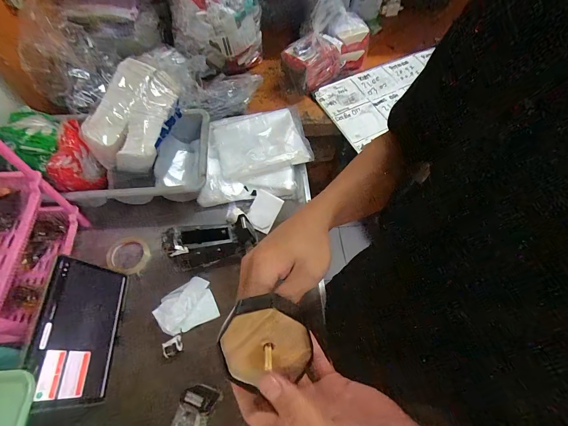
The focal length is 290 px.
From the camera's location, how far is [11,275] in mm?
514

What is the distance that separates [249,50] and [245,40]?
47 mm

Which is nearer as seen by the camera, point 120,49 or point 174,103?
point 174,103

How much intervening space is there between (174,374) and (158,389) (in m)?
0.036

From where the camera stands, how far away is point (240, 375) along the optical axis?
0.228m

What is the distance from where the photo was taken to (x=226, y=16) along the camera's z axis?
0.855 meters

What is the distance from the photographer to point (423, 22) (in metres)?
1.181

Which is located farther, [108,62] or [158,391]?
[108,62]

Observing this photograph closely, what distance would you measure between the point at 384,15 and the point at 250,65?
0.564 meters

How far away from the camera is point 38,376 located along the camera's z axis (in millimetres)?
476

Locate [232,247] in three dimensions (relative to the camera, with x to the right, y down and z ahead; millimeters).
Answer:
(-120, 80, 673)

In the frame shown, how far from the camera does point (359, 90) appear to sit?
98.6cm

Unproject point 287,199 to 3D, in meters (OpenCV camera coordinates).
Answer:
(0.009, -0.037, 0.786)

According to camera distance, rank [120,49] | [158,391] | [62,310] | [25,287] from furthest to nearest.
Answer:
[120,49] → [25,287] → [158,391] → [62,310]

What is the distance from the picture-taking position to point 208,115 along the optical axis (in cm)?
87.1

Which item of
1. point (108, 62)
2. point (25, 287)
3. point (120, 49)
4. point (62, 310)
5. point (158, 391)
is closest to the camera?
point (62, 310)

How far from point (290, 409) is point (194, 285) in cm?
51.2

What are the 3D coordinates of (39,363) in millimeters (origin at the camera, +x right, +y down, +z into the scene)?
(-408, 251, 482)

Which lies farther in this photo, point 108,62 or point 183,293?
point 108,62

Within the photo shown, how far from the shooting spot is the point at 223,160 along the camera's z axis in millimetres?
808

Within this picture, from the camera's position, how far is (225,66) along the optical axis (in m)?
0.969

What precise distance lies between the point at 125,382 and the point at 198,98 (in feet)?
2.433

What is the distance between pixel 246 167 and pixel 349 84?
1.593 feet
